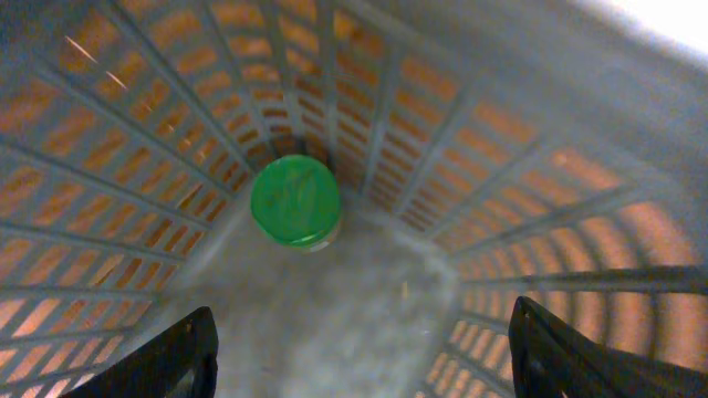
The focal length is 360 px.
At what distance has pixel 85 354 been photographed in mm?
273

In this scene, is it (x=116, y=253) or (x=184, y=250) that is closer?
(x=116, y=253)

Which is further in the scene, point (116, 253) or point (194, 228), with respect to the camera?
point (194, 228)

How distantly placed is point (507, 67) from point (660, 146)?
54mm

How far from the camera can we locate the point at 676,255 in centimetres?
13.6

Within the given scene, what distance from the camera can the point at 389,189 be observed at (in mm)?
278

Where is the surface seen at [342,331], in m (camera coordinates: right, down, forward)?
(-0.012, 0.118, 0.322)

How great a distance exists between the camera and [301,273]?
334 millimetres

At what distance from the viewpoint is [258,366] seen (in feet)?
1.04

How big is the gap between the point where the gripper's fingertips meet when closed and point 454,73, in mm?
101

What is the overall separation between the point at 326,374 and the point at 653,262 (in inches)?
10.14

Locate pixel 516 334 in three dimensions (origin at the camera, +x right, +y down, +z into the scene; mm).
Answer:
(37, 31, 82)

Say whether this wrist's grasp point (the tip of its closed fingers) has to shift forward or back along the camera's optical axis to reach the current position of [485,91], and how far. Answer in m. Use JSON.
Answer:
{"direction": "forward", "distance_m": 0.042}

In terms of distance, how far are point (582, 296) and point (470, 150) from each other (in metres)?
0.10

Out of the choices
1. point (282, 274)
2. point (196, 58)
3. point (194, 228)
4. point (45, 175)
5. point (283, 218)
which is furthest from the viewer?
point (282, 274)

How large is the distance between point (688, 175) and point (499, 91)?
0.212 ft

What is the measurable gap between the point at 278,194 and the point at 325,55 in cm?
11.6

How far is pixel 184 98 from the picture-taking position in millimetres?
209

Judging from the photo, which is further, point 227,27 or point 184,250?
point 184,250

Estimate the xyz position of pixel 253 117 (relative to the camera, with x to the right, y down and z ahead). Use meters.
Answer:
(-0.074, -0.060, 0.260)

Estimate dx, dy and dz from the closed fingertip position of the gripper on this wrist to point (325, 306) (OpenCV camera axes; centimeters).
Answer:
(-2.6, 6.4, 23.1)

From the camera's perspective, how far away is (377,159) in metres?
0.24

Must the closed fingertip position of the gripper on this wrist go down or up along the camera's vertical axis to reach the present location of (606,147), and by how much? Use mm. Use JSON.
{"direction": "up", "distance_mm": 52}

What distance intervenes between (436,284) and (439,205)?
0.11m

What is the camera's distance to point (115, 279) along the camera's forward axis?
0.25 meters

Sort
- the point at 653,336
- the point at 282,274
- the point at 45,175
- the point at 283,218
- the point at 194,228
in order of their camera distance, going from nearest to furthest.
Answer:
the point at 653,336
the point at 45,175
the point at 283,218
the point at 194,228
the point at 282,274

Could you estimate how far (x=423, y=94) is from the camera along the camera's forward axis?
0.522ft
